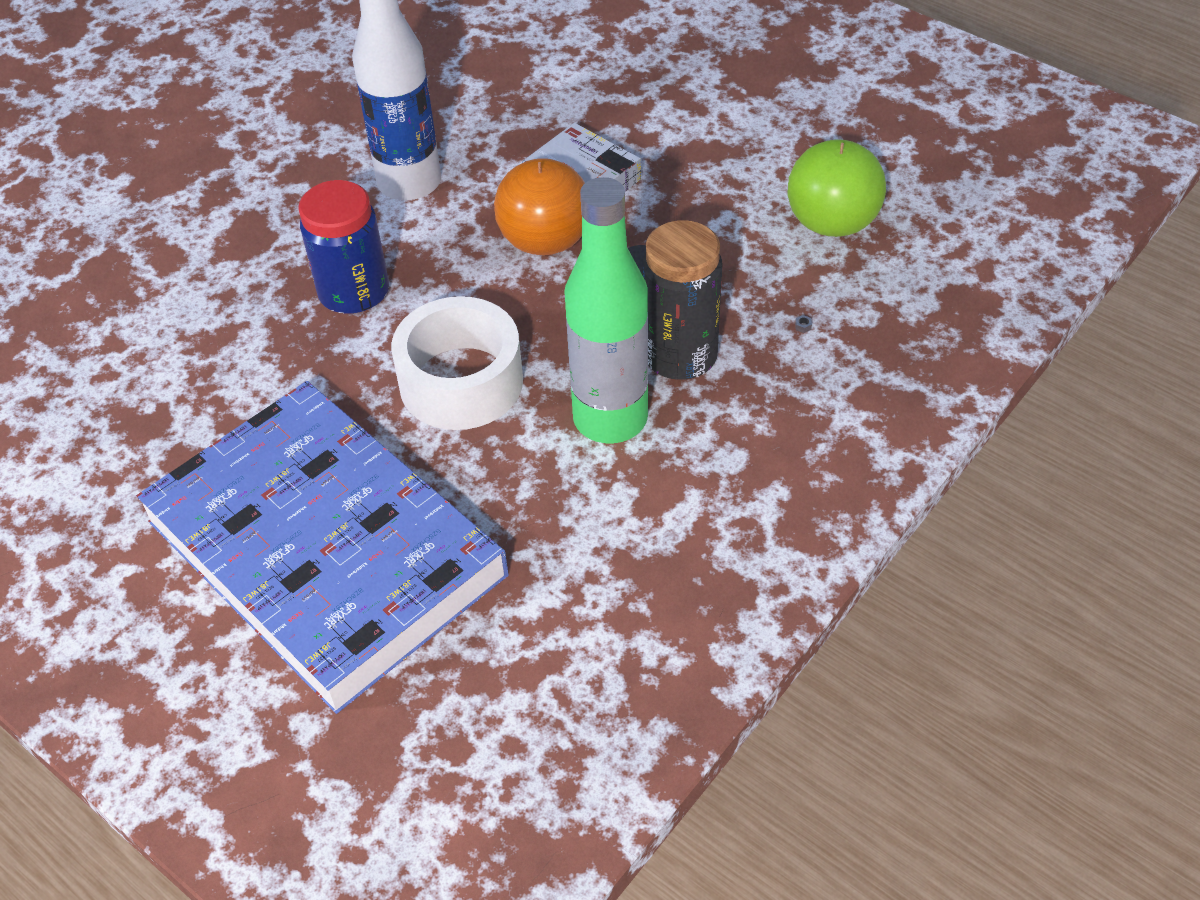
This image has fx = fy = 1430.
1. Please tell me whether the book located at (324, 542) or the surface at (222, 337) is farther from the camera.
the surface at (222, 337)
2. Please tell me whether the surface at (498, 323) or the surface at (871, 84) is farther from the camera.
the surface at (871, 84)
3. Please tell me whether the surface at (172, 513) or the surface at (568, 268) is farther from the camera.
the surface at (568, 268)
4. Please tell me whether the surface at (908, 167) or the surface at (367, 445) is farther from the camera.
the surface at (908, 167)
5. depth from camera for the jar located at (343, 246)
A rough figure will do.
about 1.15 m
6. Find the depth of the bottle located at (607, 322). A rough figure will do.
about 1.01 m
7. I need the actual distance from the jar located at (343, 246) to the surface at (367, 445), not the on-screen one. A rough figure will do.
about 0.18 m
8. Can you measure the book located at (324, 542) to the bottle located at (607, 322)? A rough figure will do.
about 0.26 m
